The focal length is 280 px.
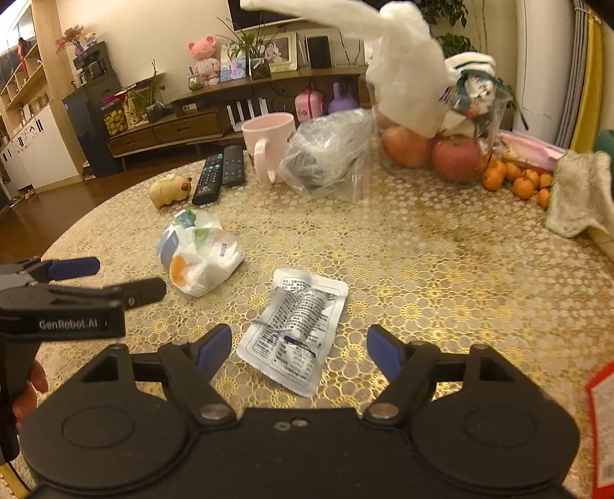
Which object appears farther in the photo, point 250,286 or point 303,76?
point 303,76

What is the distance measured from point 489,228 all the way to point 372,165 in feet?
0.692

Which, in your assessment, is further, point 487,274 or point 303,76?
point 303,76

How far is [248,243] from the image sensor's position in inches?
13.21

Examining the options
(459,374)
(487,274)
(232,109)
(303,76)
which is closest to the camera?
(459,374)

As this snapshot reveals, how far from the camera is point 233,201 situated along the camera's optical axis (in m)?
0.411

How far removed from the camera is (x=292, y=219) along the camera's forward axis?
0.357 meters

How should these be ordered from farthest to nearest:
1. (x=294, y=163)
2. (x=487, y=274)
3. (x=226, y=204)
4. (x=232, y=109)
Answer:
(x=232, y=109)
(x=226, y=204)
(x=294, y=163)
(x=487, y=274)

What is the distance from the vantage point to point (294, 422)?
54mm

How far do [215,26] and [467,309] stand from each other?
2046 mm

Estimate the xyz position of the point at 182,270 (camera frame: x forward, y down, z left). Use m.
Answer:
(0.276, 0.009, 0.122)

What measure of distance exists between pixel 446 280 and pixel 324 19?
0.281 metres

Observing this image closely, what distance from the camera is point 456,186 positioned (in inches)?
14.36

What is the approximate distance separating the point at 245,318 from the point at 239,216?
0.556 ft

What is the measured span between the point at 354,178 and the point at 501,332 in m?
0.257

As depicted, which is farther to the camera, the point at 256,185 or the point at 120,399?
the point at 256,185

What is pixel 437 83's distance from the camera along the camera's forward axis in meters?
0.259

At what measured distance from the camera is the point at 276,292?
9.62 inches

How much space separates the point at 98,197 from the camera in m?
1.802

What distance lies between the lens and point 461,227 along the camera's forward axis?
304mm

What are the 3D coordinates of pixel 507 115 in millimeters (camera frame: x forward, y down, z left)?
(1093, -798, -1121)

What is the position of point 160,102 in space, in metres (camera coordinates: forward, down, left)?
(1.741, -1.221, 1.072)

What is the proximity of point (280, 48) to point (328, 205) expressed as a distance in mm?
1615
